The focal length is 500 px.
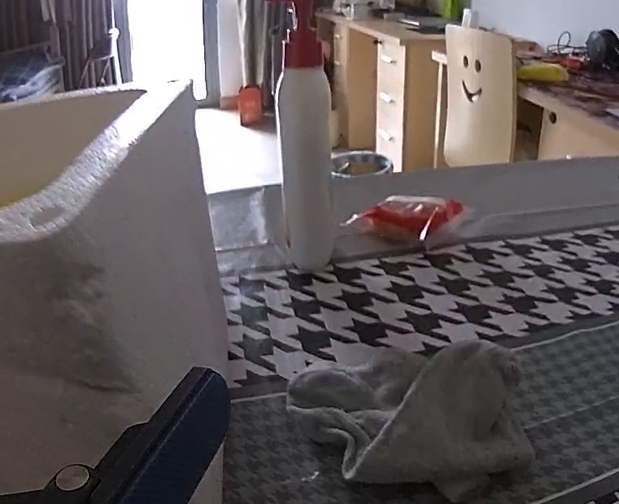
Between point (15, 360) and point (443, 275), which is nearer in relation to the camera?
point (15, 360)

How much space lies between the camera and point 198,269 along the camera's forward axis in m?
0.24

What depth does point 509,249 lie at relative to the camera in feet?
1.27

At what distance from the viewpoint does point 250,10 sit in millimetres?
3349

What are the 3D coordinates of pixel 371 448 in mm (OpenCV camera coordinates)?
(24, 85, 206)

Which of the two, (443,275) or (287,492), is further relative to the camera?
(443,275)

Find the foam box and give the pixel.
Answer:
[2,278]

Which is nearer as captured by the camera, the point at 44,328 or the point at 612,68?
the point at 44,328

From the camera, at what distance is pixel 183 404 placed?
10.0cm

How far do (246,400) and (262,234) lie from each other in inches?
7.54

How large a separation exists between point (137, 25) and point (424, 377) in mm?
3942

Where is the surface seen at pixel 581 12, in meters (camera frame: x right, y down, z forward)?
(0.918, -0.854, 1.431)

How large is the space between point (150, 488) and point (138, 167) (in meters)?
0.10

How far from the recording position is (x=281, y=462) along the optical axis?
0.768 ft

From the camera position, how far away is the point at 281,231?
17.31 inches

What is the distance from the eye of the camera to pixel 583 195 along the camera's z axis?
18.61 inches

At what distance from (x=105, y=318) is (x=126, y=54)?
3943mm

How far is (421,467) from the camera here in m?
0.20
